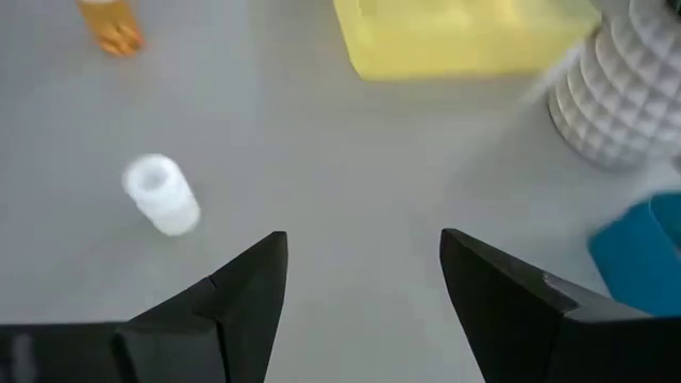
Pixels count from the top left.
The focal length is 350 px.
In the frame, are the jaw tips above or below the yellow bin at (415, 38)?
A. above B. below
B
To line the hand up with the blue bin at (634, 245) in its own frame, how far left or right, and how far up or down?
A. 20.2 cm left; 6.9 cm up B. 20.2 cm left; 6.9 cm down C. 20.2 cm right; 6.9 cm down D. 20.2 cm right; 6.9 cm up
C
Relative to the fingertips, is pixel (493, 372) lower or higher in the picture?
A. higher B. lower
B
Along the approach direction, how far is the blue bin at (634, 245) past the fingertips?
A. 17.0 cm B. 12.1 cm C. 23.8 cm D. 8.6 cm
B
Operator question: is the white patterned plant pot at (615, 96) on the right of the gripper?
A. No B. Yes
B
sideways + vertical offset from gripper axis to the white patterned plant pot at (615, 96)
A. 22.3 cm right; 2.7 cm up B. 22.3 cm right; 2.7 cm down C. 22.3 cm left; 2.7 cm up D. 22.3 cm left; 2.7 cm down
A
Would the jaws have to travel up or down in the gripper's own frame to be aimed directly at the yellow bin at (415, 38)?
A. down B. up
B
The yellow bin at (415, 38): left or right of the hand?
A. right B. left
A
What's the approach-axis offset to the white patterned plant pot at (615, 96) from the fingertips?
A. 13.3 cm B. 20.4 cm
B
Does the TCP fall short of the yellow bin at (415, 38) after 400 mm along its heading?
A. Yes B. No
B
